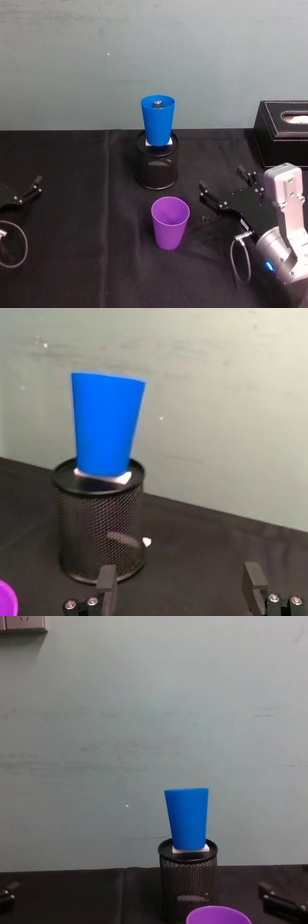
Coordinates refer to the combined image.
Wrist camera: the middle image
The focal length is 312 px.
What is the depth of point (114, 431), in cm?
24.8
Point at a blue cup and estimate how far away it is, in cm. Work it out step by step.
Pixel: (105, 425)
Edge pixels: (101, 476), (108, 375)
Apparent size = √((108 − 101)² + (476 − 375)²) = 101 px
Actual size ≈ 8.2 cm
Distance from the camera = focal length × actual size / apparent size = 312 × 8.2 / 101 = 25.3 cm
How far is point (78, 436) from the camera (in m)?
0.26
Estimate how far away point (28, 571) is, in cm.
29.7
